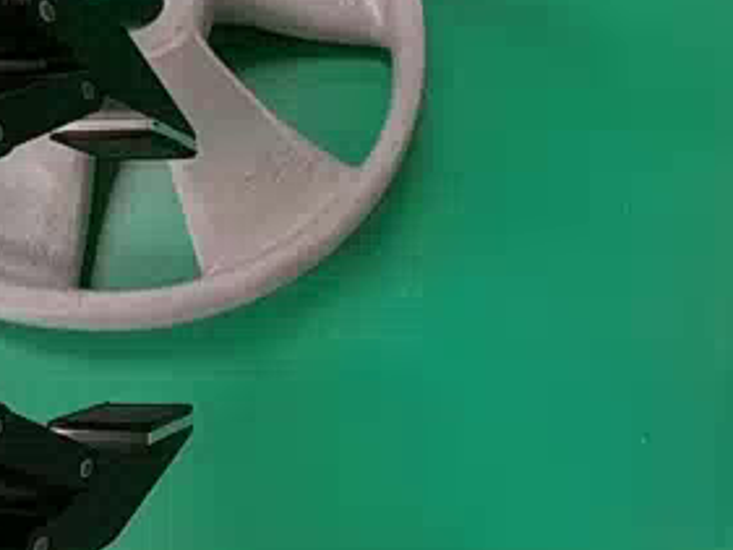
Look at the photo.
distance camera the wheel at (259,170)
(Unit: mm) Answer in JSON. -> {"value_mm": 304}
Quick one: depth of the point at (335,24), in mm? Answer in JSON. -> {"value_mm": 324}
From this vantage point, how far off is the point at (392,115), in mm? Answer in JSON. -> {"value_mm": 312}
